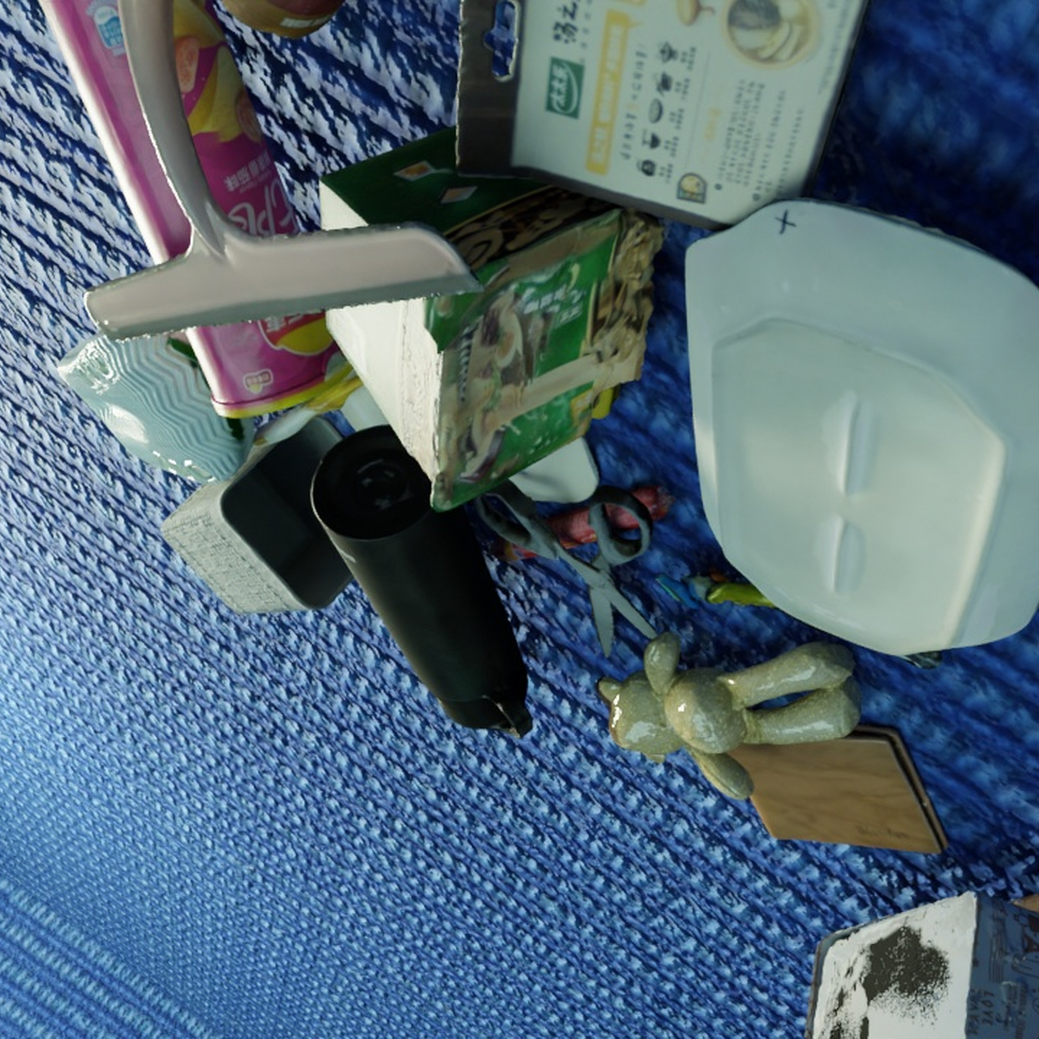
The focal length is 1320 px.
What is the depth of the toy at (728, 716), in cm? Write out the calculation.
Opposite edges: (599, 694), (861, 711)
Real span across the line of sight ≈ 14.1 cm
Span in the image = √((861 - 599)² + (711 - 694)²) = 263 px
Depth = focal length × real span / span in the image = 1320 × 14.1 / 263 = 70.8 cm
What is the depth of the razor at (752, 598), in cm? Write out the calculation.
Opposite edges: (658, 578), (940, 655)
Real span across the line of sight ≈ 14.4 cm
Span in the image = √((940 - 658)² + (655 - 578)²) = 292 px
Depth = focal length × real span / span in the image = 1320 × 14.4 / 292 = 65.1 cm
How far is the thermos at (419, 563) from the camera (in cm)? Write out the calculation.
Opposite edges: (343, 440), (528, 732)
Real span across the line of sight ≈ 19.2 cm
Span in the image = √((528 - 343)² + (732 - 440)²) = 346 px
Depth = focal length × real span / span in the image = 1320 × 19.2 / 346 = 73.2 cm
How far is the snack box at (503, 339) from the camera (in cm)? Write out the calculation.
Opposite edges: (447, 130), (447, 510)
Real span across the line of sight ≈ 15.3 cm
Span in the image = 510 - 130 = 380 px
Depth = focal length × real span / span in the image = 1320 × 15.3 / 380 = 53.1 cm
